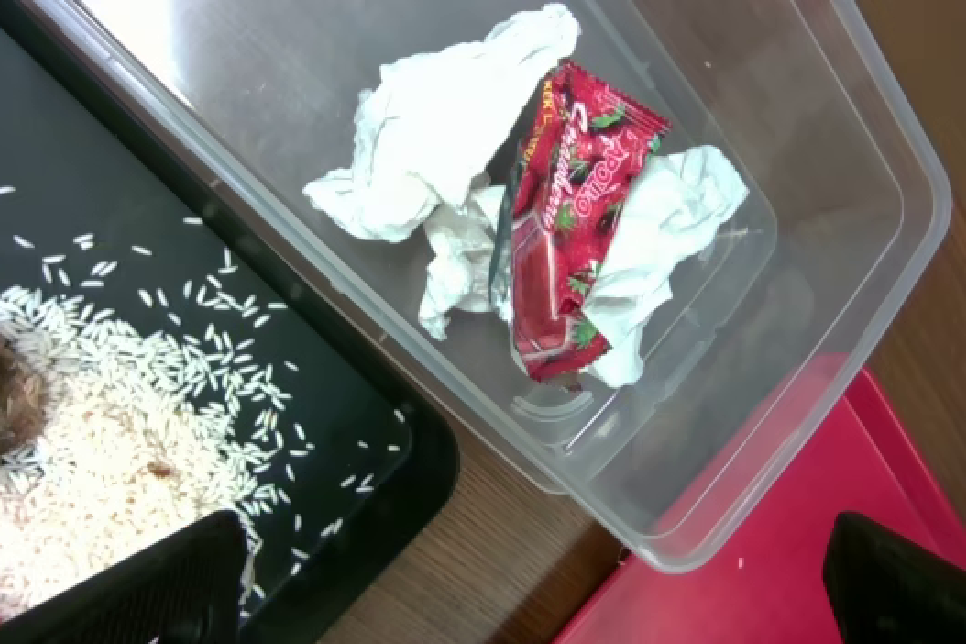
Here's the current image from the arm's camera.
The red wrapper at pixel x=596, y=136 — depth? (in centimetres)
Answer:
24.1 centimetres
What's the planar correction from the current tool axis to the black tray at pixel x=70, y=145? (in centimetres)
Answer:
left by 16.2 centimetres, up by 4.1 centimetres
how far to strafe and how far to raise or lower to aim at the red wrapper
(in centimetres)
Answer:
right by 2.3 centimetres, up by 3.7 centimetres
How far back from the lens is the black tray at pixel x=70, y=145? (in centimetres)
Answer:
20.3 centimetres
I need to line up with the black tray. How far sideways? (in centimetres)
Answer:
left by 16.2 centimetres
